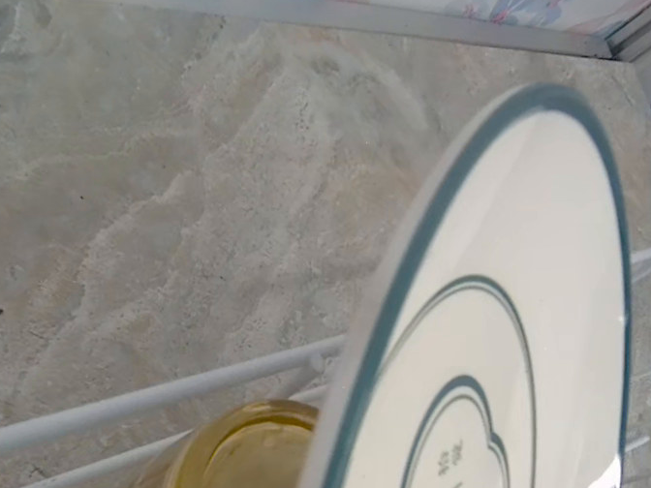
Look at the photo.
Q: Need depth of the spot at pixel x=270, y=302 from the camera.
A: approx. 12.3 in
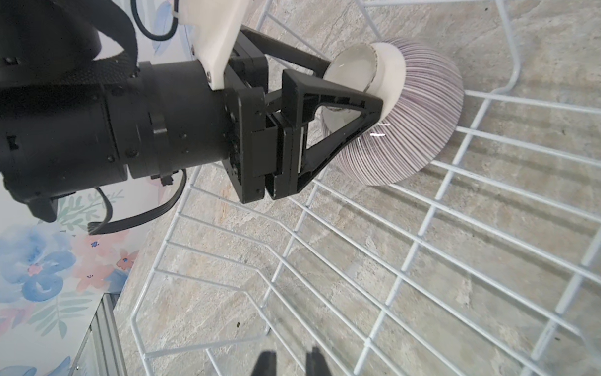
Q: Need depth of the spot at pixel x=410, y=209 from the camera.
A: approx. 10.4 in
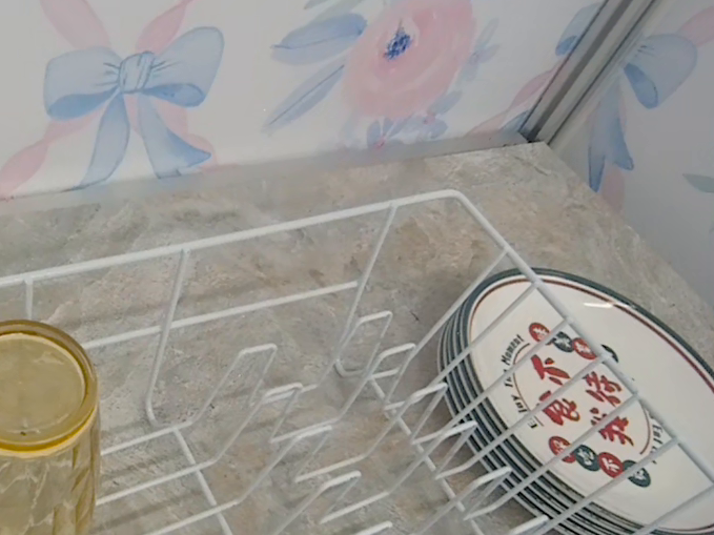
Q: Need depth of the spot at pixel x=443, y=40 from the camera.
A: approx. 28.0 in
